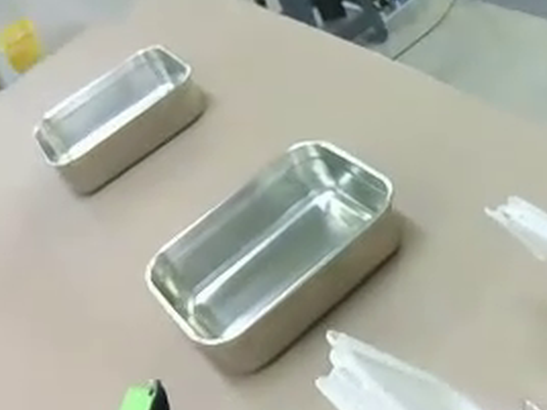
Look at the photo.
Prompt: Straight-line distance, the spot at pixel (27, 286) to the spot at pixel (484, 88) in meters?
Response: 1.67 meters

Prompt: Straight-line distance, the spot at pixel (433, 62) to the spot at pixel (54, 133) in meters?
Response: 1.66 meters

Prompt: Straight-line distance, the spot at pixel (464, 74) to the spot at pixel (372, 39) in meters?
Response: 0.43 meters

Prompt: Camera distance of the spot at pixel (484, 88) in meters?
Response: 2.08 meters

